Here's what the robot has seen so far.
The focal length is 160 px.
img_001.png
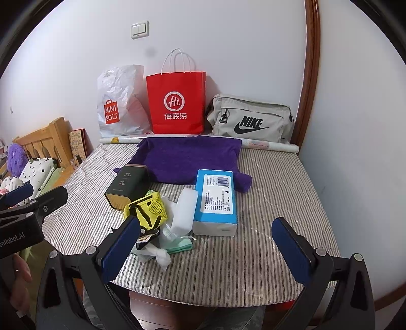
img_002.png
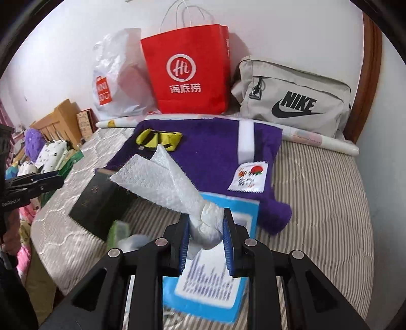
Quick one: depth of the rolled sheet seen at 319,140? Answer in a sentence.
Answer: In camera coordinates, the rolled sheet seen at 319,140 has a depth of 311 millimeters.
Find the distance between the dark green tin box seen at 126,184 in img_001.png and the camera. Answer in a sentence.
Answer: The dark green tin box seen at 126,184 in img_001.png lies at roughly 343 millimeters from the camera.
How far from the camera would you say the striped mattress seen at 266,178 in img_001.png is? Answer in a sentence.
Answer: The striped mattress seen at 266,178 in img_001.png is at a depth of 473 millimeters.
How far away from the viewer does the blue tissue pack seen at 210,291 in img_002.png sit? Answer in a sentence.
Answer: From where the picture was taken, the blue tissue pack seen at 210,291 in img_002.png is about 128 millimeters away.
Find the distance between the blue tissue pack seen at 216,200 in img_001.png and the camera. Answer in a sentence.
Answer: The z-distance from the camera to the blue tissue pack seen at 216,200 in img_001.png is 320 millimeters.
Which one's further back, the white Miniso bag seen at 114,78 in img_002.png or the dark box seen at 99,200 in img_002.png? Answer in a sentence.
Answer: Of the white Miniso bag seen at 114,78 in img_002.png and the dark box seen at 99,200 in img_002.png, the more distant from the viewpoint is the white Miniso bag.
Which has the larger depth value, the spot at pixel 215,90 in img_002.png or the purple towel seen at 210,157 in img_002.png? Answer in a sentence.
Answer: Between the spot at pixel 215,90 in img_002.png and the purple towel seen at 210,157 in img_002.png, the more distant from the lens is the spot at pixel 215,90 in img_002.png.
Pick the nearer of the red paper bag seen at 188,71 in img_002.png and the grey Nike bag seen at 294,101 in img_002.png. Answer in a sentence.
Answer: Of the red paper bag seen at 188,71 in img_002.png and the grey Nike bag seen at 294,101 in img_002.png, the lower depth value goes to the grey Nike bag.
